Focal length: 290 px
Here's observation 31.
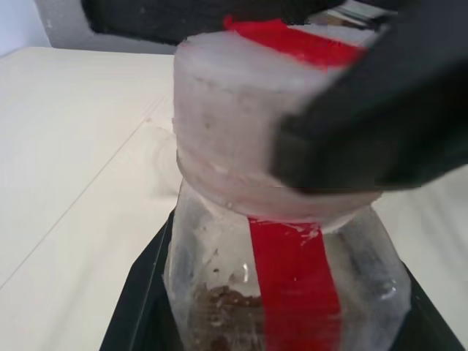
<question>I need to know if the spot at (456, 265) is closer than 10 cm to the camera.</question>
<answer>no</answer>
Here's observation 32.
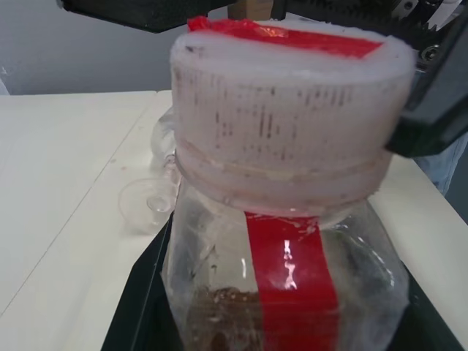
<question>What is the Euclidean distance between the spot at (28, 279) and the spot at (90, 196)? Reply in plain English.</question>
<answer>In the real scene, the spot at (28, 279) and the spot at (90, 196) are separated by 11.2 cm, point to point.</answer>
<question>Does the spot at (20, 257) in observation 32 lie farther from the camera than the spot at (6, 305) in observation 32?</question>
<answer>yes</answer>
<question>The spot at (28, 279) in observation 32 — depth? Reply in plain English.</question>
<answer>The spot at (28, 279) in observation 32 has a depth from the camera of 25.0 cm.</answer>
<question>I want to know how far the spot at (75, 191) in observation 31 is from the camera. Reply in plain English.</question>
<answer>Measured from the camera, the spot at (75, 191) in observation 31 is 28.9 cm away.</answer>
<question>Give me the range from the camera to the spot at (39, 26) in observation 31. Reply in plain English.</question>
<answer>The spot at (39, 26) in observation 31 sits 73.7 cm from the camera.</answer>
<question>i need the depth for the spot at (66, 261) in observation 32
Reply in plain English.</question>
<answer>In camera coordinates, the spot at (66, 261) in observation 32 has a depth of 26.4 cm.</answer>
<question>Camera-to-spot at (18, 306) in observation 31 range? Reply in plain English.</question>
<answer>The camera's distance to the spot at (18, 306) in observation 31 comes out to 19.5 cm.</answer>
